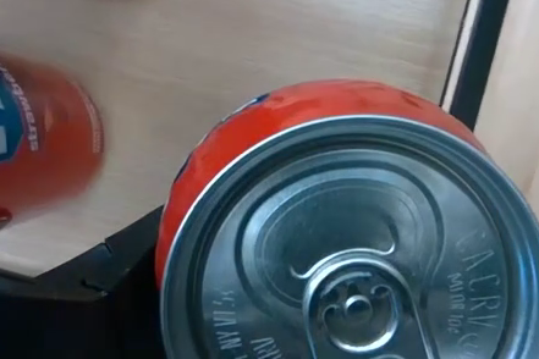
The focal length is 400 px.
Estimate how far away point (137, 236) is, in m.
0.077
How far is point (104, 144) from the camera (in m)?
0.177
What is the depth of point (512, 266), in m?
0.067
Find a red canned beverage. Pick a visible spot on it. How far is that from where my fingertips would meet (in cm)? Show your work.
Where the fingertips would meet: pixel (320, 211), depth ≈ 11.0 cm
Red canned beverage: pixel (352, 248), depth ≈ 7.0 cm
Forward = object depth - fingertip depth = 7.0 - 11.0 = -4.0 cm
Right of the fingertips ≈ 0.2 cm
Down from the fingertips ≈ 0.0 cm
Straight-line distance = sqrt(forward^2 + right^2 + down^2) = sqrt((-4.0)^2 + 0.2^2 + 0.0^2) = 4.0 cm
